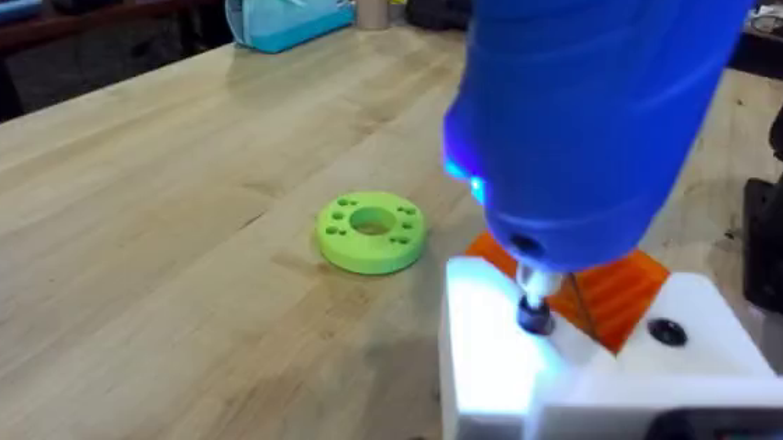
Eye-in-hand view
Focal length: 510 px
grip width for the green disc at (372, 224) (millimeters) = 88
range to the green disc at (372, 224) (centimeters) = 44.3
